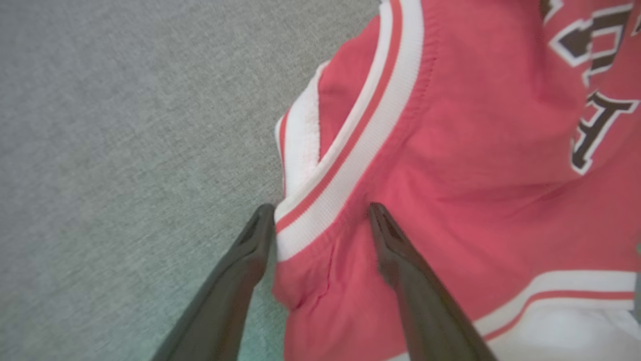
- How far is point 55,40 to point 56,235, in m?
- They're about 0.094 m apart.
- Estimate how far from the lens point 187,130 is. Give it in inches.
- Its depth is about 4.1 in.
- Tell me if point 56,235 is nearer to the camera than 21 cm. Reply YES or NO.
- YES
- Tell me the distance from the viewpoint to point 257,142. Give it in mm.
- About 108 mm from the camera.
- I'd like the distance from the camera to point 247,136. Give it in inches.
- 4.2 in, roughly.
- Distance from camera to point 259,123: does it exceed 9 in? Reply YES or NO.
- NO
